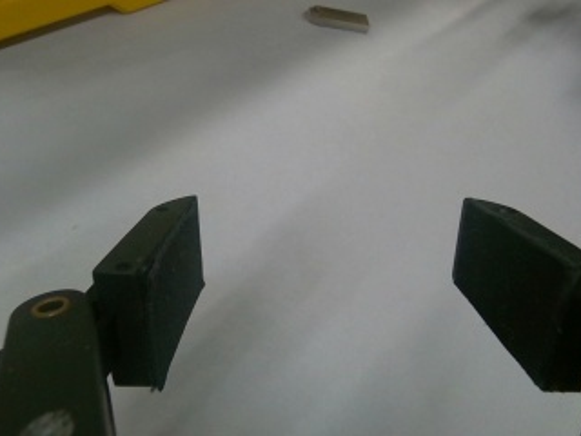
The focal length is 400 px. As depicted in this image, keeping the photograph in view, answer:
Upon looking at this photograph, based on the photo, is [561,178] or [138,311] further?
[561,178]

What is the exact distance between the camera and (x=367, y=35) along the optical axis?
0.242m

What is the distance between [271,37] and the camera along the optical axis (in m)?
0.220

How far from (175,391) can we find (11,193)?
9.4 cm

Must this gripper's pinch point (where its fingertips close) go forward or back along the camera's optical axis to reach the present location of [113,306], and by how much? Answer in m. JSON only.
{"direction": "back", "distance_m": 0.043}

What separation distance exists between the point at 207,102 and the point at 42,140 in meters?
0.071

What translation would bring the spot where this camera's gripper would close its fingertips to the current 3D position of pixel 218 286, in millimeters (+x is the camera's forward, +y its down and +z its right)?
(34, 23, -36)

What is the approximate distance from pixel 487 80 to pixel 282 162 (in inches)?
6.25

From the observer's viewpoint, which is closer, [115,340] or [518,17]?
[115,340]

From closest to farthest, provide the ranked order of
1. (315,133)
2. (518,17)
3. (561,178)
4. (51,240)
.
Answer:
(51,240) → (315,133) → (561,178) → (518,17)

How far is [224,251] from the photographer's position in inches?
6.00

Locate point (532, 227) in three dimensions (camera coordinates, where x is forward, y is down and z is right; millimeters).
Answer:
(84, 2, 52)

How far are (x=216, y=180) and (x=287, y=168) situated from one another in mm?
33

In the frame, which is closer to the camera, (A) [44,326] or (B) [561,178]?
(A) [44,326]

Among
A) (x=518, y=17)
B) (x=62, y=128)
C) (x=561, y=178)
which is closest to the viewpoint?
(x=62, y=128)

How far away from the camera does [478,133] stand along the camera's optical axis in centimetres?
22.2

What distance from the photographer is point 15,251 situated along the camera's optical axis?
13.4cm

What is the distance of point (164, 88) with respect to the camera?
0.185 m

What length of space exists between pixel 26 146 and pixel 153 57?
73 millimetres

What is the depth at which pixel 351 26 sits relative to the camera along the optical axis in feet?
0.789

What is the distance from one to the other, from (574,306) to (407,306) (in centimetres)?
9.2

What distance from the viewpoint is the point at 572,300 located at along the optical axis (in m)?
0.070

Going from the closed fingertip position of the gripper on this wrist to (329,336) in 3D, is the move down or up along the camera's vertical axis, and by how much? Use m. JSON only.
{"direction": "down", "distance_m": 0.042}

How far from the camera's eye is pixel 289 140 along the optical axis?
0.187m

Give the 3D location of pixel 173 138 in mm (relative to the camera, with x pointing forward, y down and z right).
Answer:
(172, -35, -51)

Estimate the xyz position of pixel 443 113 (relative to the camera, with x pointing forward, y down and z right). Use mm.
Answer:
(224, -59, 87)

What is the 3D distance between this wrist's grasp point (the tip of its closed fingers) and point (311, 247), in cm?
5.1
